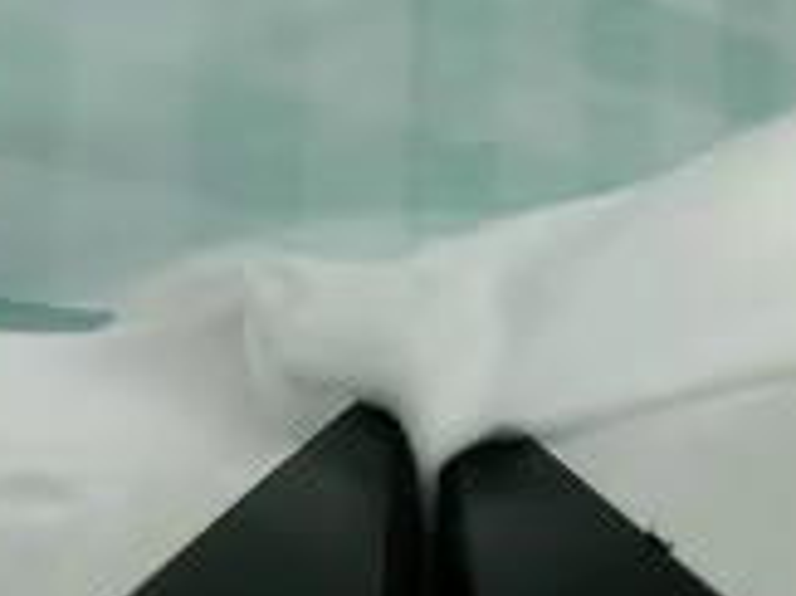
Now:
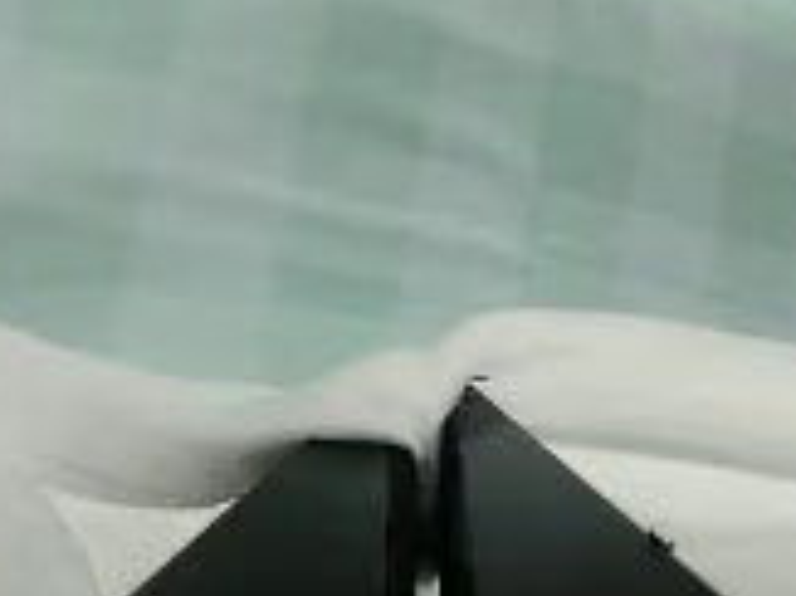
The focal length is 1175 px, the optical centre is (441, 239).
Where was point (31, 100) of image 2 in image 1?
out of view
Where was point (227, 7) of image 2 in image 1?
out of view
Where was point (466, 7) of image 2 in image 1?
out of view
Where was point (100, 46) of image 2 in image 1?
out of view
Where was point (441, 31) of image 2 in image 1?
out of view
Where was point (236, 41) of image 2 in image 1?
out of view
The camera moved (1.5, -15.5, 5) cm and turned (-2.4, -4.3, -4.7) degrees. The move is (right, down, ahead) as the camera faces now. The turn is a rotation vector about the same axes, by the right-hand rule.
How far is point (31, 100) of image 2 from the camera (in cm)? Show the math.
In image 1: out of view, so can't triangulate
Estimated depth ≈ 28.8 cm
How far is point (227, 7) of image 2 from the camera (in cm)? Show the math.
In image 1: out of view, so can't triangulate
Estimated depth ≈ 31.5 cm
